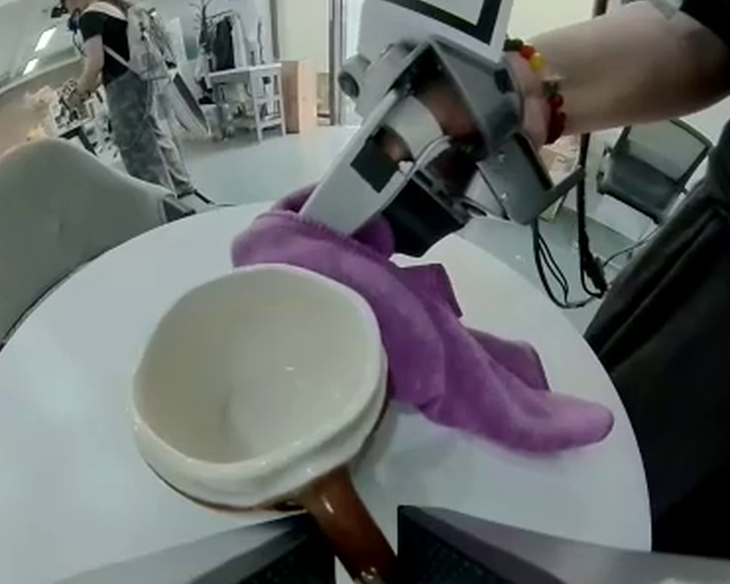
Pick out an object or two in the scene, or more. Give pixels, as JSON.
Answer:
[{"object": "purple cloth", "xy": [467, 360]}, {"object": "white round table", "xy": [36, 498]}, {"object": "cream mug", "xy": [254, 374]}]

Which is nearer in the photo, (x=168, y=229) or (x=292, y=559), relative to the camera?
(x=292, y=559)

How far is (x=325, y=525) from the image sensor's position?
0.079 meters

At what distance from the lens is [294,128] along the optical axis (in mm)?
3283

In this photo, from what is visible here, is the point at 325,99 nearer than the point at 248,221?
No

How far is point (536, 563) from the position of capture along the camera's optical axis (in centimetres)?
4.7

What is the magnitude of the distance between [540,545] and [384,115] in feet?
0.553

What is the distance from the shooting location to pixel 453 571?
5.6 centimetres

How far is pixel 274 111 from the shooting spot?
317.9cm

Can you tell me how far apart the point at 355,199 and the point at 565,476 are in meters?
0.181

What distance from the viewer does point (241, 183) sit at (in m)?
2.270

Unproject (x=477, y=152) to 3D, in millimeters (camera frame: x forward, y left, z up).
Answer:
(147, -56, 73)

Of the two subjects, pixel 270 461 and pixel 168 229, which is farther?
pixel 168 229

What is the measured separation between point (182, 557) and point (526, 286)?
0.909 ft

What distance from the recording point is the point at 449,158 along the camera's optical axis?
16.4cm

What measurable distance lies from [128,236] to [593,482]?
2.380 feet

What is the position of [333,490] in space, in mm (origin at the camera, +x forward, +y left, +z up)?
(83, 11, -65)

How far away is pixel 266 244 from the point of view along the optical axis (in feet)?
0.467
